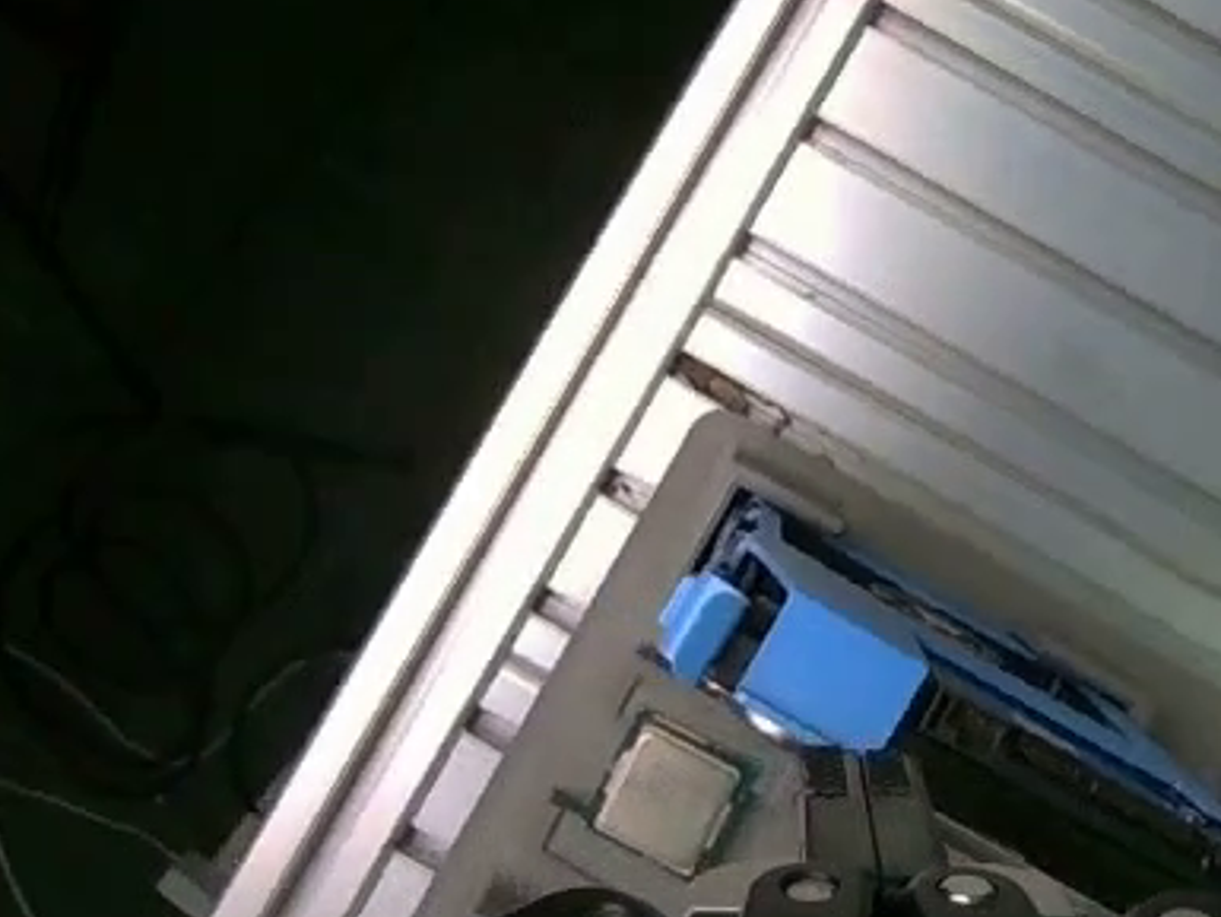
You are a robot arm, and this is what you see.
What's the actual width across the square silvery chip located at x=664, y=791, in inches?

1.3 inches

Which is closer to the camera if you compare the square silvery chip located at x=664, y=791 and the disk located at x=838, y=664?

the disk

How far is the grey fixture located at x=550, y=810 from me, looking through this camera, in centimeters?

34.6 centimeters

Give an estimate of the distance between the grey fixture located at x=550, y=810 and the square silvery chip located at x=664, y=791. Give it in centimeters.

3.3 centimeters

